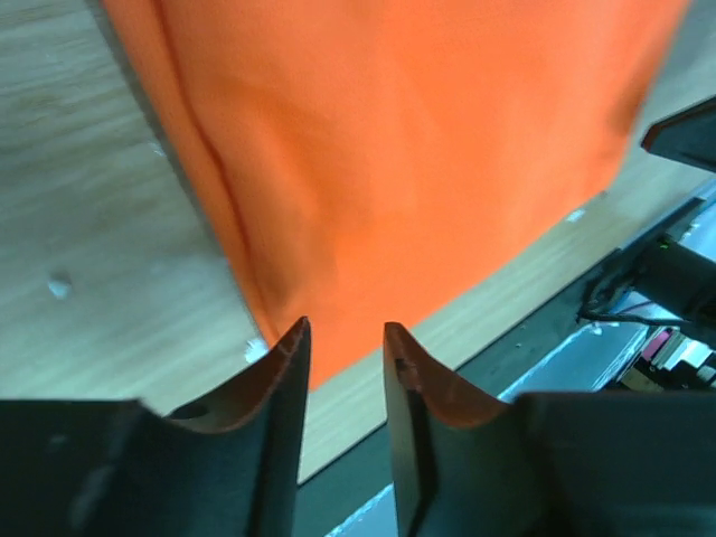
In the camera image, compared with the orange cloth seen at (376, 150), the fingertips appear lower.
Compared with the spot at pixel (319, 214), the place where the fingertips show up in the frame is lower.
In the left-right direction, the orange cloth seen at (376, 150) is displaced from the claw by 0.009 m to the right.
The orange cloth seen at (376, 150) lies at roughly 0.146 m from the camera.
